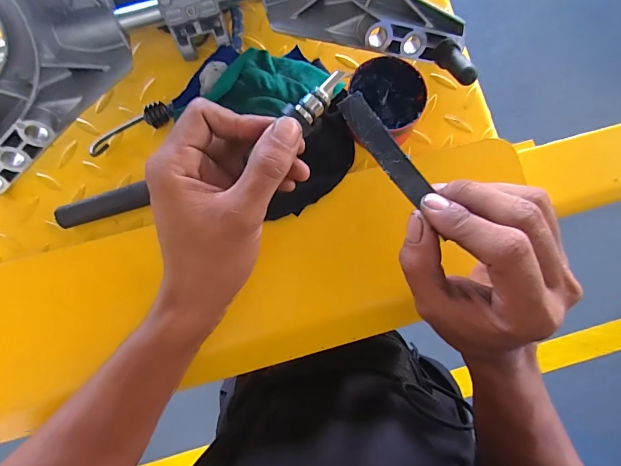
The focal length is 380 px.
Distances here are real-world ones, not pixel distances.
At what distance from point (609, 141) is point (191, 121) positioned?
1.380 feet

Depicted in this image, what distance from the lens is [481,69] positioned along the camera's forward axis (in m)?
1.309

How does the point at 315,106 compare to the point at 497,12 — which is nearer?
the point at 315,106

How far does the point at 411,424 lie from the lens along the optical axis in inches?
13.71

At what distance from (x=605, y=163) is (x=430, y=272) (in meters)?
0.322

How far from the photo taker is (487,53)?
4.406 feet

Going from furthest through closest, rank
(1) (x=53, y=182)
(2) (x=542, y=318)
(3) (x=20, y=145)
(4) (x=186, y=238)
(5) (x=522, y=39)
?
1. (5) (x=522, y=39)
2. (1) (x=53, y=182)
3. (3) (x=20, y=145)
4. (4) (x=186, y=238)
5. (2) (x=542, y=318)

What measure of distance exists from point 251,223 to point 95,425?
6.93 inches

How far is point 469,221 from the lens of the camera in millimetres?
191

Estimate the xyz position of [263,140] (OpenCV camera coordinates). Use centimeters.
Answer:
(-2.8, -5.5, 23.0)

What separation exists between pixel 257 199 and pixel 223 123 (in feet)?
0.178

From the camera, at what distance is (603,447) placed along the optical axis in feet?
4.778

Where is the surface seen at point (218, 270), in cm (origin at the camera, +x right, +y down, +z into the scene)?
(-5.6, 2.3, 23.9)

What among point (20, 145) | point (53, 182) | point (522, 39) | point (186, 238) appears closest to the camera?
point (186, 238)

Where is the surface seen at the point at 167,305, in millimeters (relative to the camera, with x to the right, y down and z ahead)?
(-91, 46, 253)

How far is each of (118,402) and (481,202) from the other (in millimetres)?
261

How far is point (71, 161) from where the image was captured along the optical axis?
0.366 m

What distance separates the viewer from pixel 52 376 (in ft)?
1.132

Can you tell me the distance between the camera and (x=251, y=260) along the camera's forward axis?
0.246 meters

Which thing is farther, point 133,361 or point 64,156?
point 64,156

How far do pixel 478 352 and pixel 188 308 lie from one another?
0.197 meters

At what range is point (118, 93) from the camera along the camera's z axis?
37.5cm
